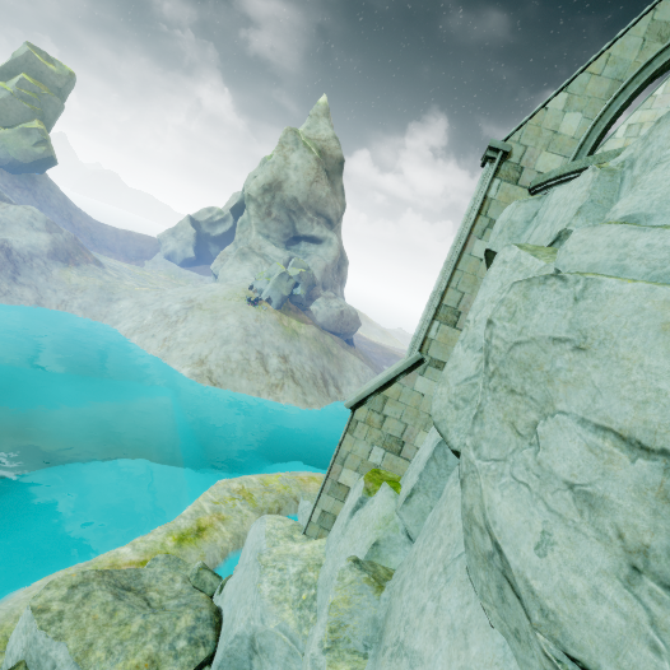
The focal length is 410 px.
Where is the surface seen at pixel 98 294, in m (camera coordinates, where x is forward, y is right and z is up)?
(39.18, -23.19, 3.93)

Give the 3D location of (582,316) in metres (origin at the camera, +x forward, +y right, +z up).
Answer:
(2.65, 1.57, 0.12)

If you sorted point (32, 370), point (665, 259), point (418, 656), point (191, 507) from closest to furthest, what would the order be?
1. point (665, 259)
2. point (418, 656)
3. point (191, 507)
4. point (32, 370)

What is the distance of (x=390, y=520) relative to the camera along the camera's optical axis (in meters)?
6.82

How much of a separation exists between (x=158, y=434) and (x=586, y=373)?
30392 millimetres

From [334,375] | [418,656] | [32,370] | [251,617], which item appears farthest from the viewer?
[334,375]

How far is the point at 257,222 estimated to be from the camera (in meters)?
50.7

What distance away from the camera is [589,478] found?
8.27 ft

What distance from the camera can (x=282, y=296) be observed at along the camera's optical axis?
42477mm

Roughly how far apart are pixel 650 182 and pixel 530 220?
148 inches

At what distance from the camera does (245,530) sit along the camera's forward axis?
17510 mm

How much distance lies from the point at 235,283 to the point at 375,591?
4083cm

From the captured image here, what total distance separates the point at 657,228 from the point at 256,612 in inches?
313

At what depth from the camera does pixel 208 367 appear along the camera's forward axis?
1331 inches

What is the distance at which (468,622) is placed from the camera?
338 cm

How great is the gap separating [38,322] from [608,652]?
136ft

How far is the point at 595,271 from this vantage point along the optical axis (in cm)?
295

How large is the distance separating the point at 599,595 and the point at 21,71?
76.5 m

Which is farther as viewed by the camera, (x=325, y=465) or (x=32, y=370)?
(x=325, y=465)

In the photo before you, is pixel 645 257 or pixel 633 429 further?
pixel 645 257

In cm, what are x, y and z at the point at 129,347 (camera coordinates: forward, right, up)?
(3520, -1811, -106)

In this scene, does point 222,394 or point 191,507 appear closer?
point 191,507

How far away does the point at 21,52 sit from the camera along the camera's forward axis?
174 ft
